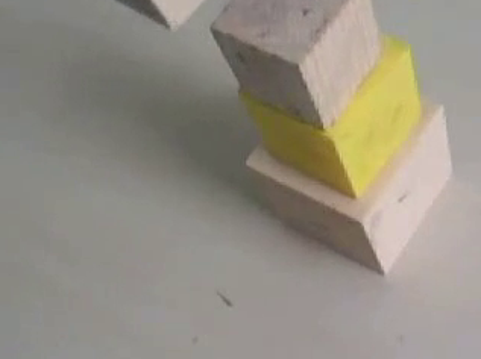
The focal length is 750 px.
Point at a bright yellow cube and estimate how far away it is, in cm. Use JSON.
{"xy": [345, 153], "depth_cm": 35.4}
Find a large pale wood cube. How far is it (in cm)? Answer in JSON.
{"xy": [372, 226], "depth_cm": 40.2}
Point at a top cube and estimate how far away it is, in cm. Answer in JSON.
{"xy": [298, 37], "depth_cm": 30.4}
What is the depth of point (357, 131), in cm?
35.2
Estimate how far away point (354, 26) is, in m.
0.315
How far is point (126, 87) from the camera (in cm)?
57.8
